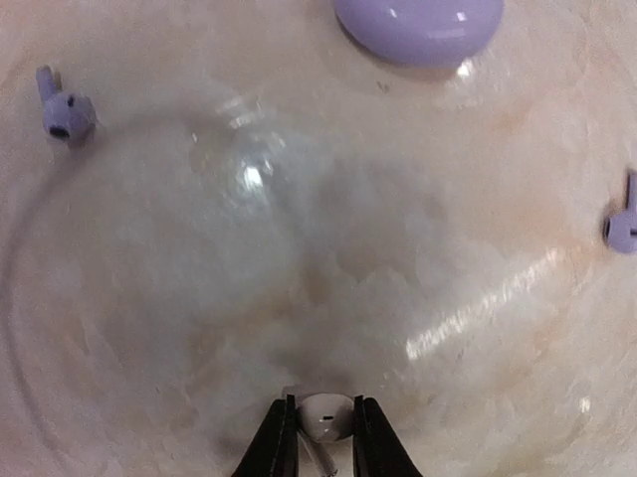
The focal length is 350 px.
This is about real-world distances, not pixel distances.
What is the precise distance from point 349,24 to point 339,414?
10.5 cm

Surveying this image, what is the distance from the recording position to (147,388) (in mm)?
100

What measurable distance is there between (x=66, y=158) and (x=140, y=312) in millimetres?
57

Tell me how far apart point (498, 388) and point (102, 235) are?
138 millimetres

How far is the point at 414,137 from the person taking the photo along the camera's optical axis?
9.4cm

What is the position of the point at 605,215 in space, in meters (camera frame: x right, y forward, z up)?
(0.102, 0.096, 0.009)

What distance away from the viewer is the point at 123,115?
0.301 ft

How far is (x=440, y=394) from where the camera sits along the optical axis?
10.1 cm

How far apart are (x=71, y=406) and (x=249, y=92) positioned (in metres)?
0.130

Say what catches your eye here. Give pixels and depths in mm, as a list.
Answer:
- white earbud (325, 413): 90 mm

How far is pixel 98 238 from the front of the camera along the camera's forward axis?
0.095 m

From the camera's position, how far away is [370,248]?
0.316ft

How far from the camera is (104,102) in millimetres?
91

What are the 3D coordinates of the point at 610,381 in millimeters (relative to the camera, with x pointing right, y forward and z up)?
(121, 103, -59)

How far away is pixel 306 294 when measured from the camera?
97 mm
